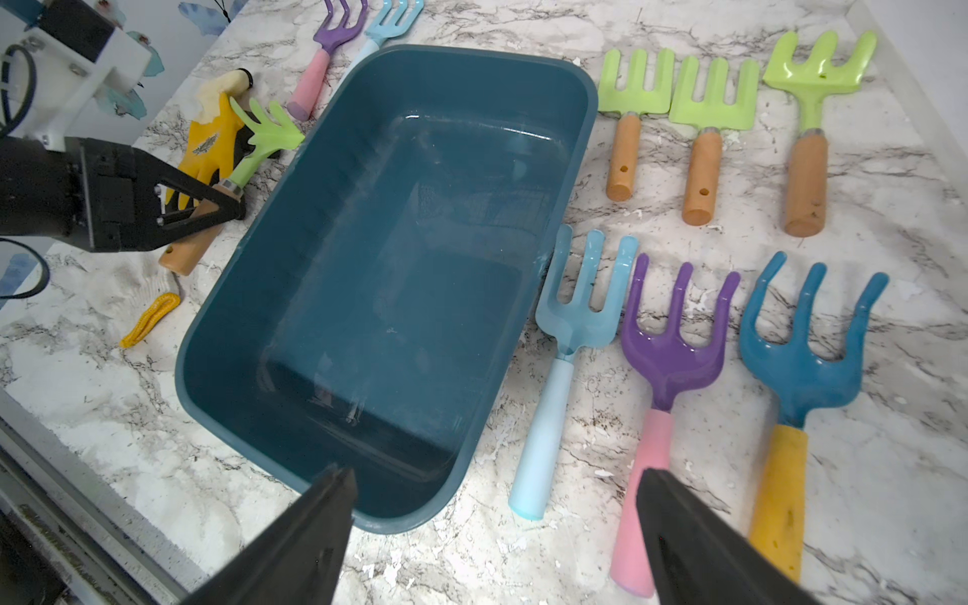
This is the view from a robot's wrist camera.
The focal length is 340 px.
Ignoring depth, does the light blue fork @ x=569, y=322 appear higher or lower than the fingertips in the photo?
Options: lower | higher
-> higher
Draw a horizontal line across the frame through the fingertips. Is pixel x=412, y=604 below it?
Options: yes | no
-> yes
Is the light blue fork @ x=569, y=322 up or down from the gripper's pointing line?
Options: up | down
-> down
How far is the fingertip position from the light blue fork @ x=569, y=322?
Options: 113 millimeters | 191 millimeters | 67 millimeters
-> 191 millimeters
